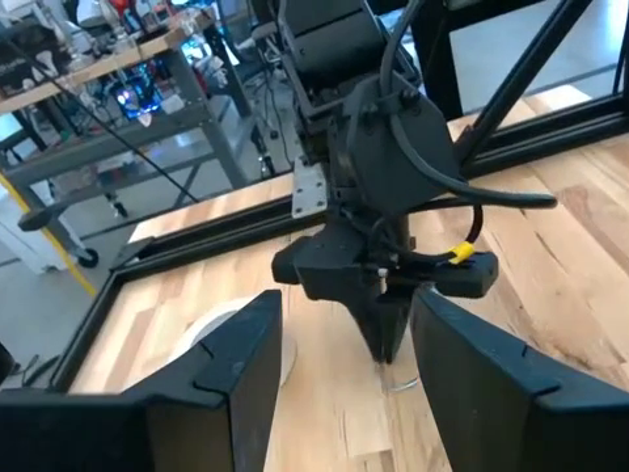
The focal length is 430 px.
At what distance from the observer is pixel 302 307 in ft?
1.509

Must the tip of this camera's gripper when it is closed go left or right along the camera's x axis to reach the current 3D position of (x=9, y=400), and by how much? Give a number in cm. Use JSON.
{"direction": "left", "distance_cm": 3.6}

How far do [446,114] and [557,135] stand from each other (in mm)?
541

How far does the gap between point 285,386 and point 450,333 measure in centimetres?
32.8

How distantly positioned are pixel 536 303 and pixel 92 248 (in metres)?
2.969

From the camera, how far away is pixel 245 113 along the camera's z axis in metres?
2.466

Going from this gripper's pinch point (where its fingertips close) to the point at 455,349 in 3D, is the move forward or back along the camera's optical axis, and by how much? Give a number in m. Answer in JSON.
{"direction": "back", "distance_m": 0.028}

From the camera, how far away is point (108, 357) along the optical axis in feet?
1.666

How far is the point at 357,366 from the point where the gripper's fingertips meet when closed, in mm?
284

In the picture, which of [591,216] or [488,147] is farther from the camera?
[488,147]

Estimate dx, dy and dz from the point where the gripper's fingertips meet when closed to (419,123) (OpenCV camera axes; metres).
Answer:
(0.048, -0.082, 0.126)

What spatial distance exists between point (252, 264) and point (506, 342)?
497 millimetres

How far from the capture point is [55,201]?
250.8 cm

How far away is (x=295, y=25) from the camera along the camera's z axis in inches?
11.47

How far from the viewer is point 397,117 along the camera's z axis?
0.233 meters

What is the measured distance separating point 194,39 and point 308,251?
1912mm

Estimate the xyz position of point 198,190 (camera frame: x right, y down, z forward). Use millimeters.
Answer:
(-788, -307, 2890)

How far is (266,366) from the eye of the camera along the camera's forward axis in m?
0.080

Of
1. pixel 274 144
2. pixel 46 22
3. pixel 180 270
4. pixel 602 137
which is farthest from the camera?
pixel 274 144

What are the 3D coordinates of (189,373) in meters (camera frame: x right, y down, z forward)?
(-0.019, 0.021, 0.063)

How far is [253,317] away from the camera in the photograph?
0.282ft

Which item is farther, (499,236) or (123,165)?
(123,165)

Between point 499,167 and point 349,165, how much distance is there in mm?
354

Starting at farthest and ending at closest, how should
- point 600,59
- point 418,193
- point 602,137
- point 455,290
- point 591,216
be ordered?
1. point 600,59
2. point 602,137
3. point 591,216
4. point 455,290
5. point 418,193

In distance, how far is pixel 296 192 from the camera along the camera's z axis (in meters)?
0.618

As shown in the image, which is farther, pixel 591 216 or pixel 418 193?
pixel 591 216

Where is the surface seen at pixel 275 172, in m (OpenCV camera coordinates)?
(-0.247, -0.405, 2.720)
